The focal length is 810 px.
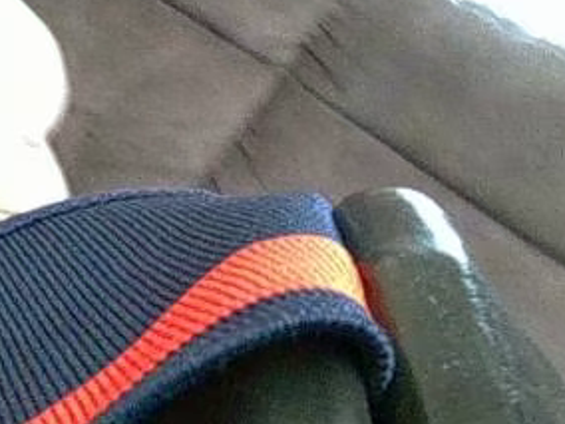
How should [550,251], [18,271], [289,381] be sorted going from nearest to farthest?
[289,381] < [18,271] < [550,251]

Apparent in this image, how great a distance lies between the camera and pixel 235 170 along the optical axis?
2.908 ft

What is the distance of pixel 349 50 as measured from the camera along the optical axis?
879mm

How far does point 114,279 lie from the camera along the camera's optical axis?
0.08 meters

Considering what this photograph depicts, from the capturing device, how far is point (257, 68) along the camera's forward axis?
893 mm

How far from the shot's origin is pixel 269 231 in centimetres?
7.1

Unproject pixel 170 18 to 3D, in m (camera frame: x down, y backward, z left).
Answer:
(-0.211, -0.888, 0.126)

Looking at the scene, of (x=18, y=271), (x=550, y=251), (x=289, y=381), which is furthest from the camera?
(x=550, y=251)

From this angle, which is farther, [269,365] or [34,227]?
[34,227]

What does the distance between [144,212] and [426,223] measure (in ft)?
0.10

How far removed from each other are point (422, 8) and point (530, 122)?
0.16 meters

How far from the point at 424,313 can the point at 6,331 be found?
42 mm

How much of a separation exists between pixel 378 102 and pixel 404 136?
0.149 feet

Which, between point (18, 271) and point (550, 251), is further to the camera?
point (550, 251)

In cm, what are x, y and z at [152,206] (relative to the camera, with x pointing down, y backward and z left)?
(-0.1, -8.5, 1.4)

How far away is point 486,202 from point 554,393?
0.80m

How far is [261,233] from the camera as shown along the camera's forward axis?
0.07 meters

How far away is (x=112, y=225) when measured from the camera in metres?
0.09

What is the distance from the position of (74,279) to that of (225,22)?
0.83m

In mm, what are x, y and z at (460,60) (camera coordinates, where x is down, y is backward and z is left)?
(-153, -854, -180)

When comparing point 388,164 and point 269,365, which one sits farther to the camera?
point 388,164

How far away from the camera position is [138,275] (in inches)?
2.96

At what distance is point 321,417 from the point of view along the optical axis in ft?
0.19
